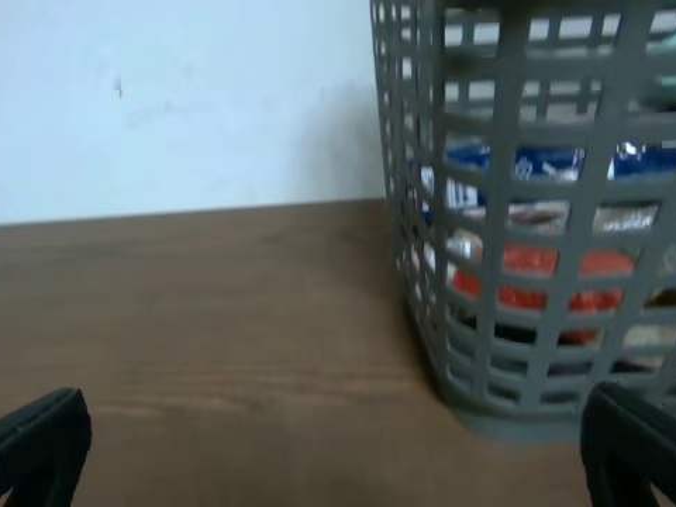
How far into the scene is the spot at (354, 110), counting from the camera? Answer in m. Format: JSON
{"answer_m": 0.575}

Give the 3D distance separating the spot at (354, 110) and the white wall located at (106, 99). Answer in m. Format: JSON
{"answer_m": 0.308}

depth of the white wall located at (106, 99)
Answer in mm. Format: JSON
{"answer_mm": 544}

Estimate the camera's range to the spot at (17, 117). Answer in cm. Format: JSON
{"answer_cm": 54.5}

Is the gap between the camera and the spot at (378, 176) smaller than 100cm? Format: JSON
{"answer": true}

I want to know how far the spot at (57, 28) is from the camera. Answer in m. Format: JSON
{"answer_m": 0.503}

